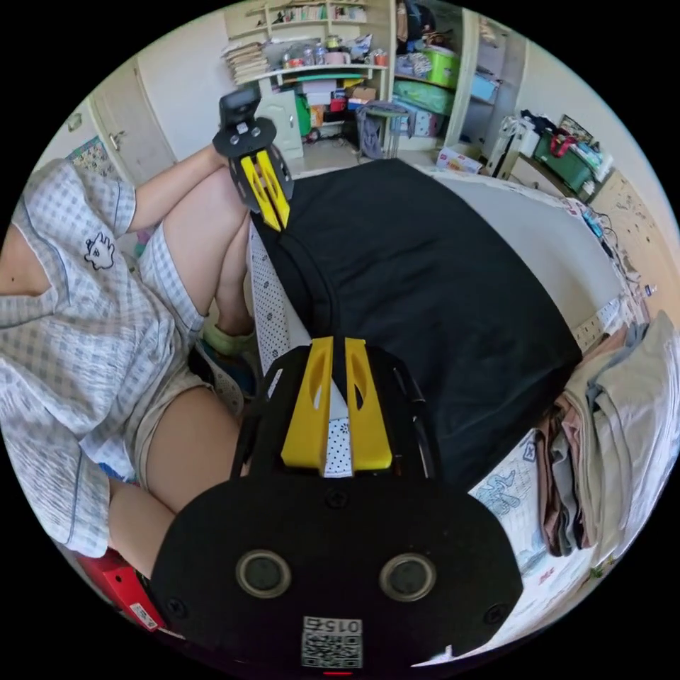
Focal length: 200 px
> For this image, determine the depth of point (318, 279).
1. 13.2 cm
2. 72.7 cm
3. 41.2 cm
4. 23.3 cm
3. 41.2 cm
> Pick the farther one: point (260, 227) or point (430, 367).
1. point (260, 227)
2. point (430, 367)
1. point (260, 227)
> Estimate depth: point (388, 315).
1. 39.0 cm
2. 19.4 cm
1. 39.0 cm
> What's the as-the-crow-flies distance from point (430, 367) to point (440, 334)?
1. 4.4 cm
2. 19.3 cm
3. 7.2 cm
4. 11.8 cm
3. 7.2 cm
> For this image, determine the depth of point (440, 334).
1. 21.1 cm
2. 37.3 cm
2. 37.3 cm
> What's the camera's distance to point (183, 207)?
1. 67.7 cm
2. 38.3 cm
2. 38.3 cm
